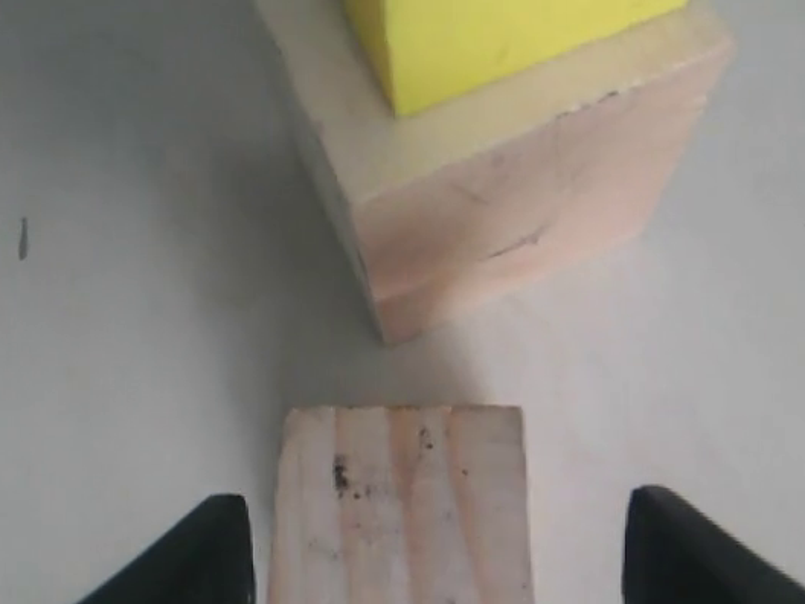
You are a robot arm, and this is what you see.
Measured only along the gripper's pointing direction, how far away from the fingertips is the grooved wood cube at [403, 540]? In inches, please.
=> 0.8
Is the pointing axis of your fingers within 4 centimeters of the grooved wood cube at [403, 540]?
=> Yep.
